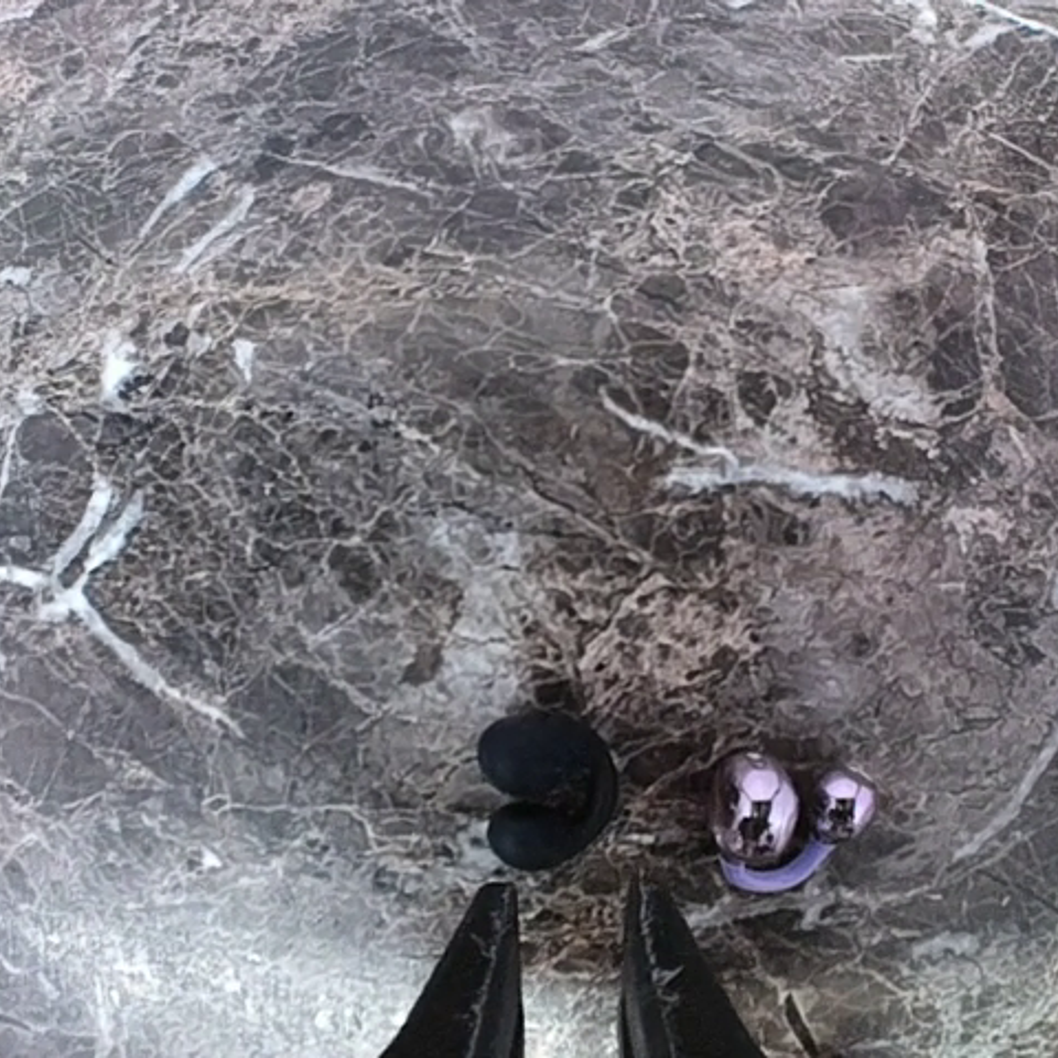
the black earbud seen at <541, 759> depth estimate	12 cm
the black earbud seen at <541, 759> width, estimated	2 cm
